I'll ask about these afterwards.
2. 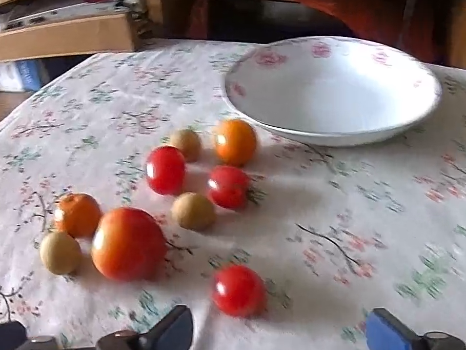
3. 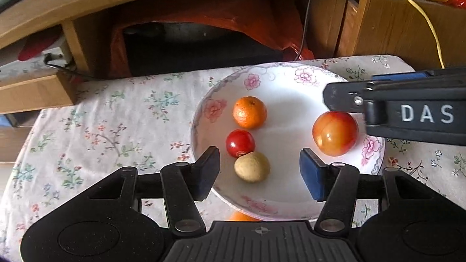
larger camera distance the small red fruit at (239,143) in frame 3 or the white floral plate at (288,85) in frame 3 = The white floral plate
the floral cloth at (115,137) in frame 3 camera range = 24 centimeters
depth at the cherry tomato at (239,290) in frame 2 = 18 centimeters
